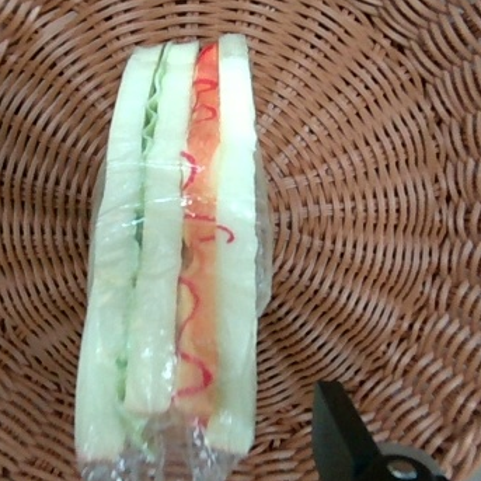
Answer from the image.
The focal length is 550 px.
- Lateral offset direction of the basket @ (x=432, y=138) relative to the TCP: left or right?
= right
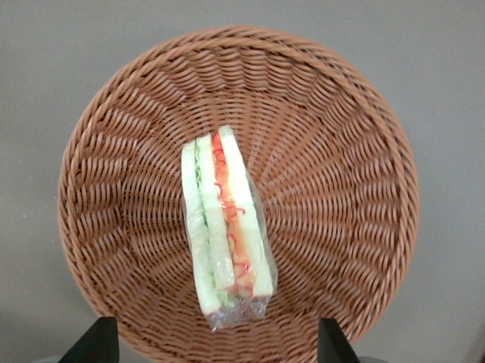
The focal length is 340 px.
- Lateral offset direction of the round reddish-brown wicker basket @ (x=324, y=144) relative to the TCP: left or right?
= right
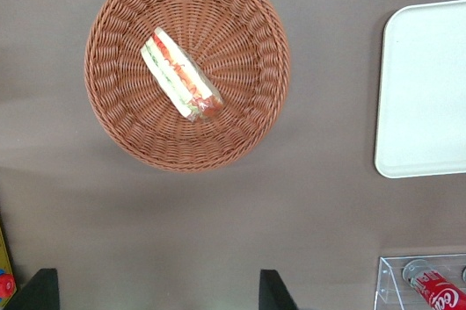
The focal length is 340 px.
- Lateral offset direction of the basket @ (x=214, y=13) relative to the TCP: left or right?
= right
